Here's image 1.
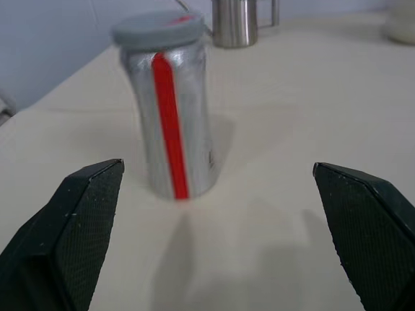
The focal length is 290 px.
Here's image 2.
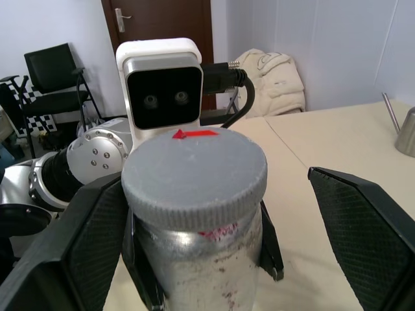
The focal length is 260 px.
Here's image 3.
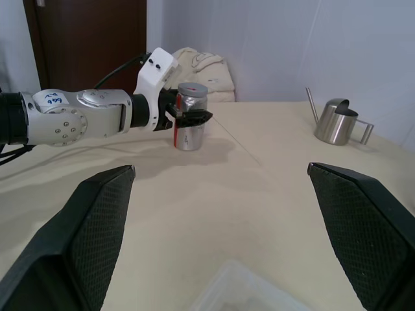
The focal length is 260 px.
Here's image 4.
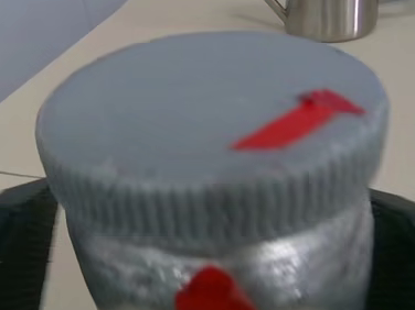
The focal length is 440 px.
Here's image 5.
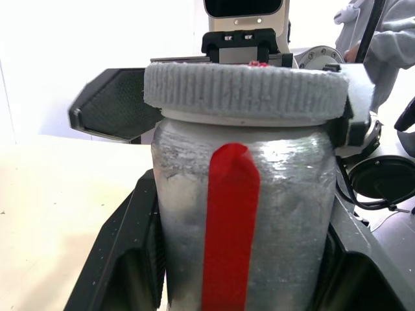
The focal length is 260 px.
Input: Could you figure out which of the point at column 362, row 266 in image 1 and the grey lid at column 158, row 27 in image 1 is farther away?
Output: The grey lid at column 158, row 27 in image 1.
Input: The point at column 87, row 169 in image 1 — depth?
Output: 8.7 cm.
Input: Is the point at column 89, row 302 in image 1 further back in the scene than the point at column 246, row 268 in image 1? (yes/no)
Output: No.
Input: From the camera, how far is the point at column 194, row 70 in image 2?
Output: 13.4 cm.
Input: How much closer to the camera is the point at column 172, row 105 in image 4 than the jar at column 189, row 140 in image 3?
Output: 37.2 cm.
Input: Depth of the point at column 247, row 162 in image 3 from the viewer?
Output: 44.3 cm.
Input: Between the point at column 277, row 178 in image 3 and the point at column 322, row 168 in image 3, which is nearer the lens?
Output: The point at column 322, row 168 in image 3.
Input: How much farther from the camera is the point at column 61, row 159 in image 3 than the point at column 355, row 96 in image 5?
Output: 31.2 cm.
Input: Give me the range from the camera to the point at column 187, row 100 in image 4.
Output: 6.5 cm.
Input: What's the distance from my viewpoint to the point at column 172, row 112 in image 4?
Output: 6.3 cm.
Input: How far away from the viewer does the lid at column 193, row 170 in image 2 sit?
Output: 7.9 cm.
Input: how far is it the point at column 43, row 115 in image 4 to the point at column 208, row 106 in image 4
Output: 2.6 cm.
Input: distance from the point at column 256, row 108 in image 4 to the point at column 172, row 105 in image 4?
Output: 1.2 cm.
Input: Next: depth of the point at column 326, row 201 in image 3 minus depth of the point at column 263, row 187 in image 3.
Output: -29.2 cm.
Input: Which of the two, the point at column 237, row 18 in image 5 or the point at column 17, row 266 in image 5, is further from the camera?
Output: The point at column 17, row 266 in image 5.
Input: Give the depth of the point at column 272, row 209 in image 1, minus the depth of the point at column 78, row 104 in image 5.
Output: 10.6 cm.
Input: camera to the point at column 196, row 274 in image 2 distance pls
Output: 8.3 cm.
